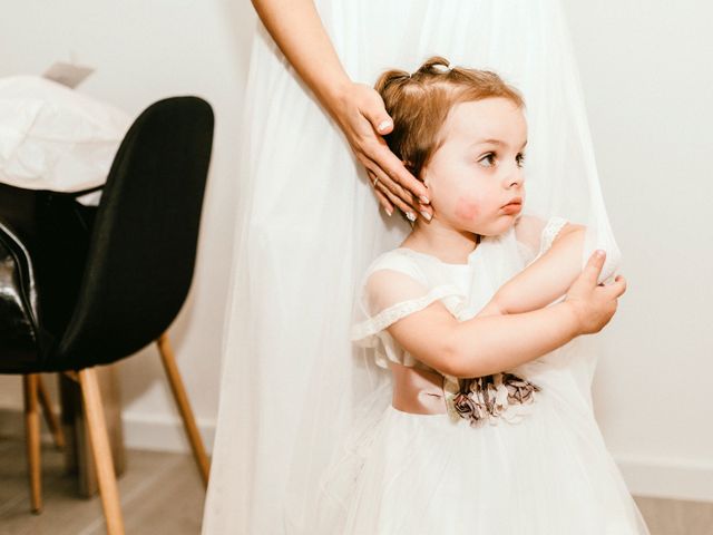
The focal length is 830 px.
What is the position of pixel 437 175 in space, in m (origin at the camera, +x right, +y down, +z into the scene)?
(0.10, -0.11, 1.00)

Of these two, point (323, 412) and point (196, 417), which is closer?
point (323, 412)

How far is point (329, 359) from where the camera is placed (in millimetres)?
1080

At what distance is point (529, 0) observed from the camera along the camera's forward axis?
108cm

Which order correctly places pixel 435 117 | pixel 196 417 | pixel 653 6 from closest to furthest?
1. pixel 435 117
2. pixel 653 6
3. pixel 196 417

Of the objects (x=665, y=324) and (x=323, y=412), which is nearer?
(x=323, y=412)

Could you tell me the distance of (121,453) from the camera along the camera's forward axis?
1.80 m

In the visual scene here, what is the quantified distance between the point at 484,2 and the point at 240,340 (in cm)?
55

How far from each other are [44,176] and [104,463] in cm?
46

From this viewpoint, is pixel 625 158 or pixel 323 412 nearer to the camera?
pixel 323 412

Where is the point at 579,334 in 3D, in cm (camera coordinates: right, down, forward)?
(25, 8, 95)

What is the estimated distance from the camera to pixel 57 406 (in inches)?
80.3

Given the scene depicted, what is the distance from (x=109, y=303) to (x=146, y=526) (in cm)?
53

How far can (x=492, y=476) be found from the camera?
0.94 meters

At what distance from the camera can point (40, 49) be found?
184 centimetres

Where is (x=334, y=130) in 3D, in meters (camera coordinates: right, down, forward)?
(-0.03, -0.18, 1.10)

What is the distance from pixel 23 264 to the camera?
4.08 ft

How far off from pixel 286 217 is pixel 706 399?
98 cm

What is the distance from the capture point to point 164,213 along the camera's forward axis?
53.7 inches

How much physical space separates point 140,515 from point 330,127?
0.93 metres

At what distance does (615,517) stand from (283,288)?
0.48 meters

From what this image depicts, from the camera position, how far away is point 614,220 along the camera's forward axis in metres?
1.58

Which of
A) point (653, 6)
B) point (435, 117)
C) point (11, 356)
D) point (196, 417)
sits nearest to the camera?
point (435, 117)
